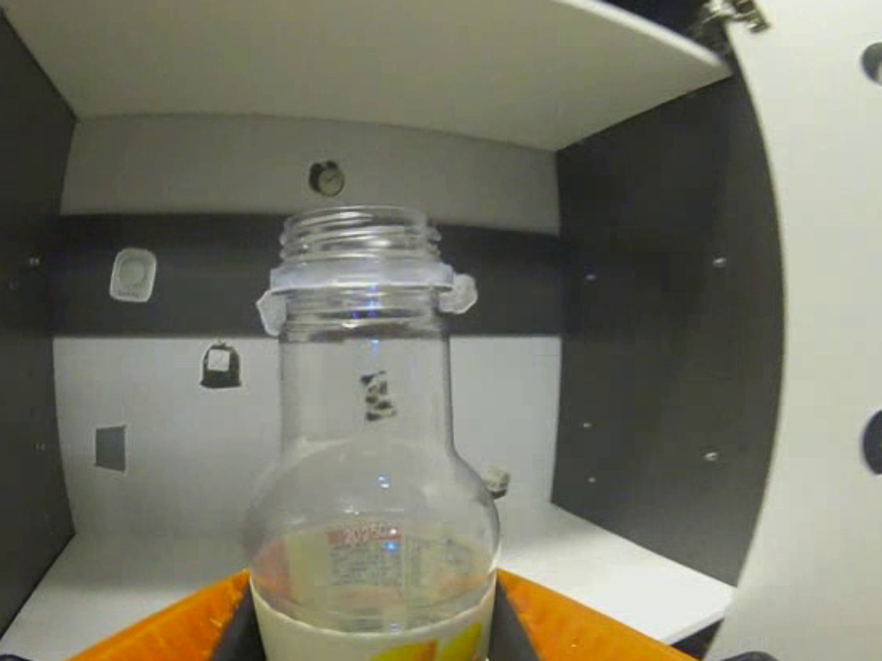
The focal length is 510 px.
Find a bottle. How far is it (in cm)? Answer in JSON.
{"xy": [374, 520], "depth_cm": 9.7}
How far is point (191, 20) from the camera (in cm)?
24.7
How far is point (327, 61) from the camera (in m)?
0.32
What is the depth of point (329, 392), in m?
0.10
